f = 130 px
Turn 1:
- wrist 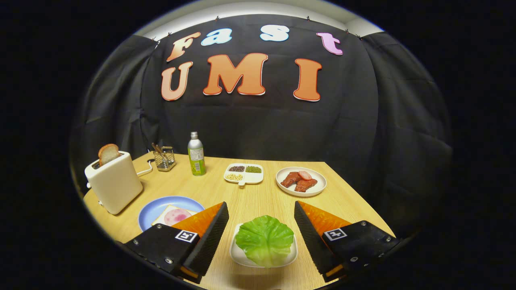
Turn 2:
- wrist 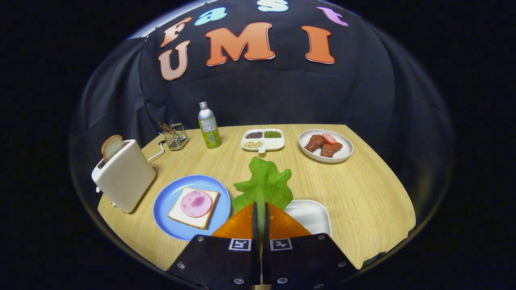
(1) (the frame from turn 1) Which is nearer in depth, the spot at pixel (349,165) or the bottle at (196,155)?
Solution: I'd say the bottle at (196,155).
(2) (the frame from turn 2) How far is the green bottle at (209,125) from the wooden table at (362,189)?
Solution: I'd say 54.7 cm.
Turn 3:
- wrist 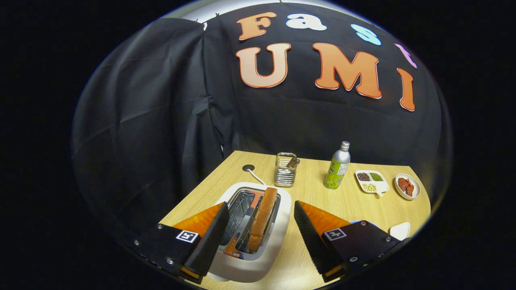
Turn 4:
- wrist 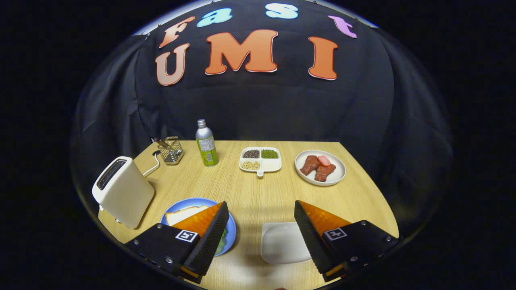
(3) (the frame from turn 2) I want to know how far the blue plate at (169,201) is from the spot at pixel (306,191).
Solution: Close to 34.8 cm.
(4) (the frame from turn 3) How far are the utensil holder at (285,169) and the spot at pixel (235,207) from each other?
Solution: I'd say 25.7 cm.
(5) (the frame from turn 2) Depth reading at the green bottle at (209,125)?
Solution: Depth: 44.7 cm.
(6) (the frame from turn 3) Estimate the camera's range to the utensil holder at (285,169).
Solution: Estimated at 41.9 cm.
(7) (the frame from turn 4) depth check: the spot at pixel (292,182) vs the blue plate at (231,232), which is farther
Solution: The spot at pixel (292,182) is farther.
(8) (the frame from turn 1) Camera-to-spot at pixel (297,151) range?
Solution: Approximately 76.7 cm.
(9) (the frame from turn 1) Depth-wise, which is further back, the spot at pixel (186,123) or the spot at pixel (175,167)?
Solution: The farther one is the spot at pixel (186,123).
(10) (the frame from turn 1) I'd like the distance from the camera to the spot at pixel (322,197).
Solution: About 40.5 cm from the camera.
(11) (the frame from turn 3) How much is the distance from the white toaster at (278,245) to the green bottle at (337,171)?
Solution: Roughly 35.3 cm in a straight line.
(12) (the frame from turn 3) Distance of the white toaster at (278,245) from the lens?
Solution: It's 12.5 cm away.
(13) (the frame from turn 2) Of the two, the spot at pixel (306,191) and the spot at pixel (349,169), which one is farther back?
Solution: Farther: the spot at pixel (349,169)
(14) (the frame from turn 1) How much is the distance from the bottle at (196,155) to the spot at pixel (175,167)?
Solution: Roughly 19.7 cm in a straight line.
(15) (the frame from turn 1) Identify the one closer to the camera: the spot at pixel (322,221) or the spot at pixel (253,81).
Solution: Pretty sure it's the spot at pixel (322,221).
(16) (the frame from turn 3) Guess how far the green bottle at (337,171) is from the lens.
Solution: The camera is 38.6 cm from the green bottle at (337,171).
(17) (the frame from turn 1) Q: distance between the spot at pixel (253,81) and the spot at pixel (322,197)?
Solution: ~70.8 cm
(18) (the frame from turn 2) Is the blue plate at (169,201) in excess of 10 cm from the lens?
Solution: Yes.
